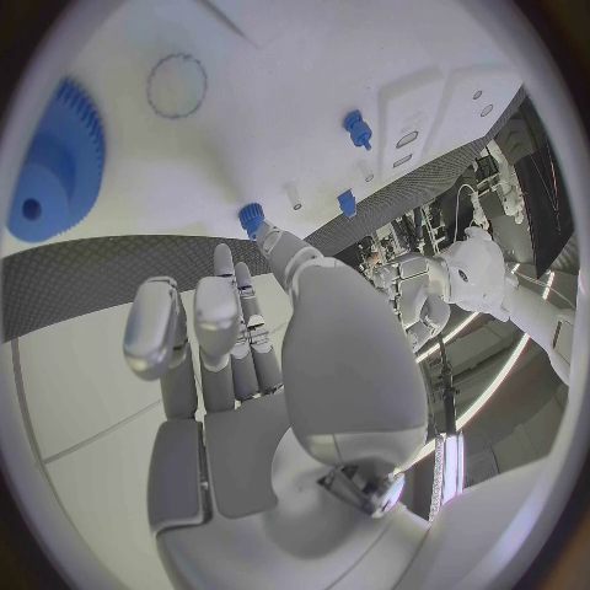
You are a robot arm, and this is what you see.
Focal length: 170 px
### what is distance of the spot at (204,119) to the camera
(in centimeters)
about 5.3 cm

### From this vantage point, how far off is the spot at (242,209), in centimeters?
about 13.2 cm

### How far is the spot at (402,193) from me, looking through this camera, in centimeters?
about 27.6 cm

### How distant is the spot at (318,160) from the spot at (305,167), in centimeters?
about 1.2 cm

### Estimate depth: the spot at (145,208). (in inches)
about 2.9 in

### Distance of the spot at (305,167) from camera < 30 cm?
yep

